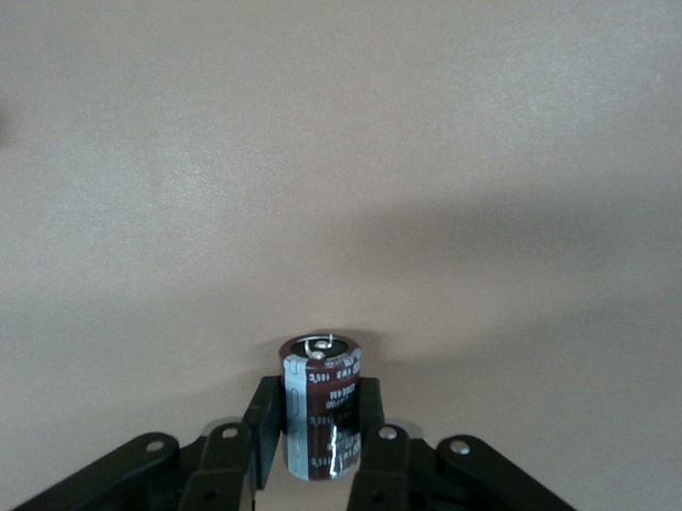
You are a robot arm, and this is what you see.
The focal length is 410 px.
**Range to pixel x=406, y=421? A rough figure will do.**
18 centimetres.

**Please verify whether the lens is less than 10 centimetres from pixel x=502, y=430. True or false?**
False.

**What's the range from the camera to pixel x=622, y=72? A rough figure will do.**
Close to 16 centimetres.

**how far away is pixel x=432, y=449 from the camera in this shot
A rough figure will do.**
Maybe 12 centimetres.

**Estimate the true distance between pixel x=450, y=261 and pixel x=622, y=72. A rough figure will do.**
10 centimetres

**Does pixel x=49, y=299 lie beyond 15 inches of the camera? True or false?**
False.

